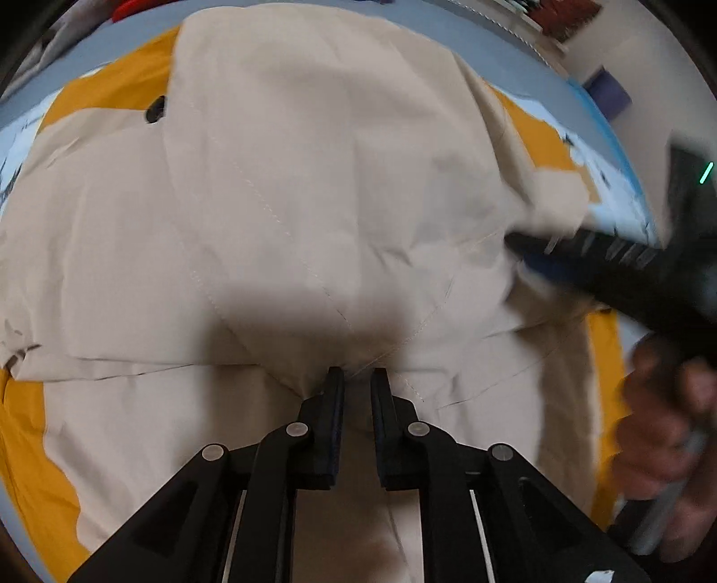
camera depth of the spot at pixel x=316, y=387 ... 11.9 centimeters
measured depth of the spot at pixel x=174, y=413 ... 9.7 centimeters
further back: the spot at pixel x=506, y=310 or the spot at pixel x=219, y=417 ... The spot at pixel x=506, y=310
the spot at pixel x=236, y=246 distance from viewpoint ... 11.6 centimeters
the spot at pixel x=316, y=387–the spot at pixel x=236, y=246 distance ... 7.4 centimeters
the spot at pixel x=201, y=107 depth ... 10.5 centimeters
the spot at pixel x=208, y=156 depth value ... 10.9 centimeters
